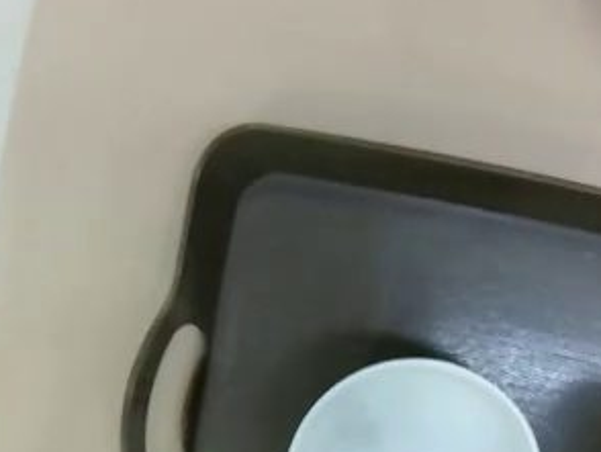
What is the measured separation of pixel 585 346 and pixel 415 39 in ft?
0.61

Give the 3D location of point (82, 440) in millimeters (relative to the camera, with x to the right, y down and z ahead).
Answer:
(-115, 111, 367)

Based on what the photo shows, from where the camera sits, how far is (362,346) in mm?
375

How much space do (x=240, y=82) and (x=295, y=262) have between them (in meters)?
0.10

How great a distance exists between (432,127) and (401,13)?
0.212ft

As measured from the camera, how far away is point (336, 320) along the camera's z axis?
0.38 meters

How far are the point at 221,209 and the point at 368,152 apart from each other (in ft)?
0.26

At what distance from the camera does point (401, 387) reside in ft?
1.17

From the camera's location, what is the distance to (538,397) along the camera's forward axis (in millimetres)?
377

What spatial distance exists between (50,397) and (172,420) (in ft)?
0.22

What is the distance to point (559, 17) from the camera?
0.39 metres

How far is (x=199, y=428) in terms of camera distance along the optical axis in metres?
0.37

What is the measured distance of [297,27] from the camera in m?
0.39

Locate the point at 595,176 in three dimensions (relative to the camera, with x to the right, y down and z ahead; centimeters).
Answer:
(16.3, -3.0, 38.9)

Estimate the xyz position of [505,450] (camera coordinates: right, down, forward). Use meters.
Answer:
(0.103, 0.108, 0.345)

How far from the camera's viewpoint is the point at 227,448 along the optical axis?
369 mm

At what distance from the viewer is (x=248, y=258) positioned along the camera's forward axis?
37.4 cm

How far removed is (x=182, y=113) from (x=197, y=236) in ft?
0.21
